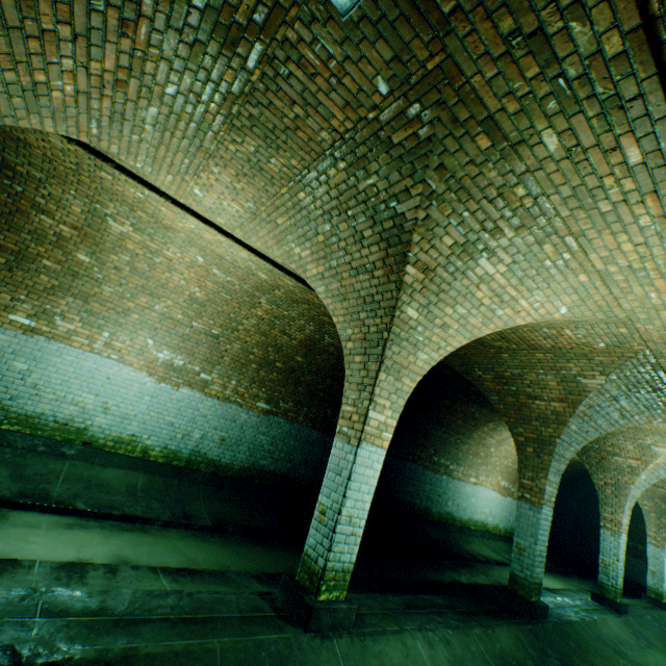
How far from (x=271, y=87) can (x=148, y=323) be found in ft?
18.5

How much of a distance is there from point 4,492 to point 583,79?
7843mm

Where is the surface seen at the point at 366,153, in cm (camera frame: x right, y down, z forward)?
(32, -168, 312)

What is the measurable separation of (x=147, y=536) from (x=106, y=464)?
2.03 m

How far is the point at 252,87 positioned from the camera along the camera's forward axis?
291cm

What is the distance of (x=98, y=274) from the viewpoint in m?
6.37

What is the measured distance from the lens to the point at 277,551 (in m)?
6.39

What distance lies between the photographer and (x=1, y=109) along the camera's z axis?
107 inches

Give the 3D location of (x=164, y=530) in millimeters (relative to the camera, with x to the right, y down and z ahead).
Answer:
(-2857, 3352, 5660)

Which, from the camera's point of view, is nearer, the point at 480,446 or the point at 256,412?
the point at 256,412

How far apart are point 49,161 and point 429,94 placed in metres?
5.71

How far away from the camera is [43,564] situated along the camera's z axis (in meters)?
3.54

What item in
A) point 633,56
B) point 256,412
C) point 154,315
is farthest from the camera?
point 256,412

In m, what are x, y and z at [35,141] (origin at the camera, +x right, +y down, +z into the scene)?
(-4.07, -2.63, 4.56)

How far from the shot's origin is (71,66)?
8.46ft

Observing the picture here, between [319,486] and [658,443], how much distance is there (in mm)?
8696

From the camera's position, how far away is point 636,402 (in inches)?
246

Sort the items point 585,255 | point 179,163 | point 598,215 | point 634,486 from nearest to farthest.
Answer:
point 598,215 < point 585,255 < point 179,163 < point 634,486

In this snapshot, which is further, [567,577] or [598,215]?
[567,577]

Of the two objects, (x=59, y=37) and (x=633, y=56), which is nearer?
(x=633, y=56)

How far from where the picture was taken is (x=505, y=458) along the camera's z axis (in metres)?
14.6

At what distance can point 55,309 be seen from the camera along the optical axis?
6.18m

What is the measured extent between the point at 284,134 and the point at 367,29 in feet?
4.14
